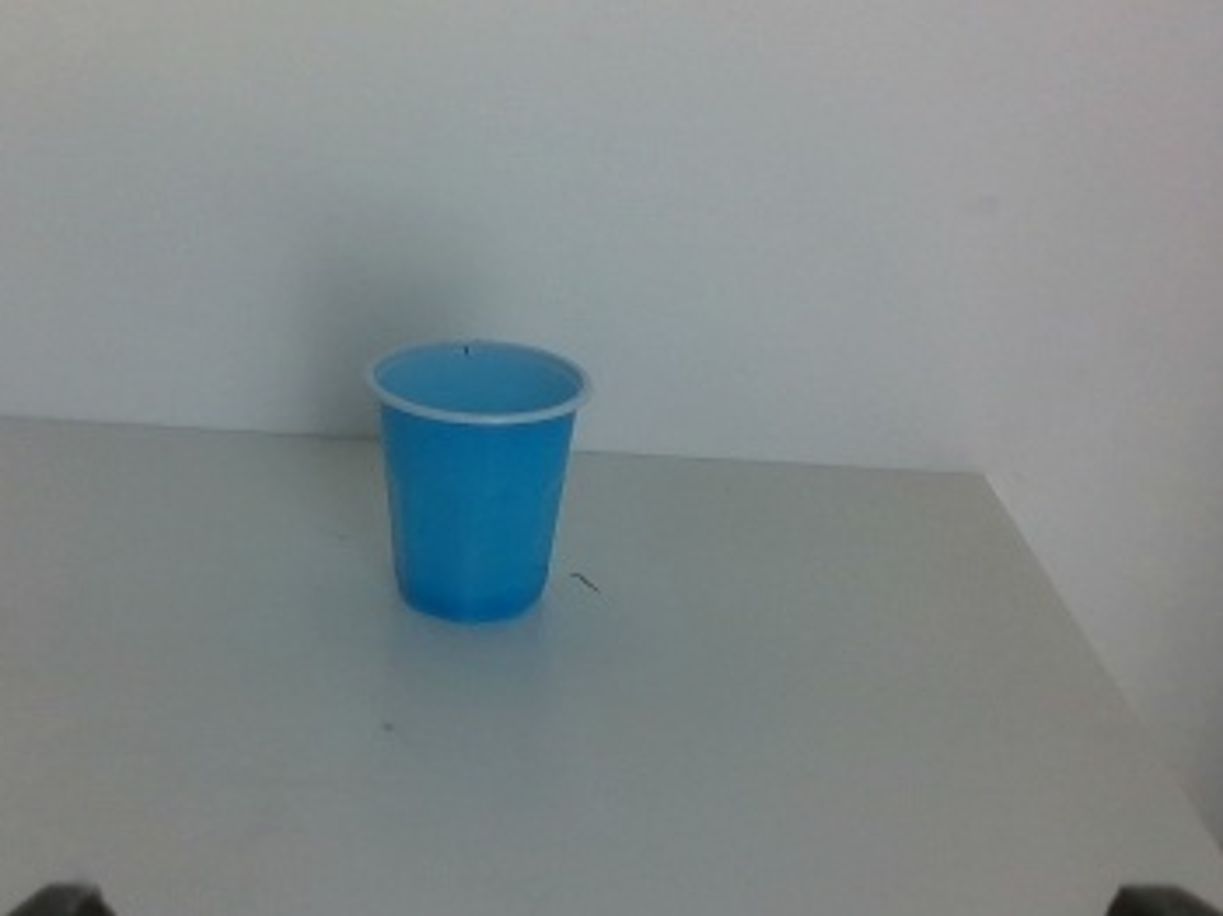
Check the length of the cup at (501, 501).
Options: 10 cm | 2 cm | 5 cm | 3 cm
10 cm
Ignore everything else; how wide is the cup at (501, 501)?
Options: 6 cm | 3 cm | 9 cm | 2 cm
6 cm
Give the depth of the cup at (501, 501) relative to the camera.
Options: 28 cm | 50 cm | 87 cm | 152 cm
50 cm
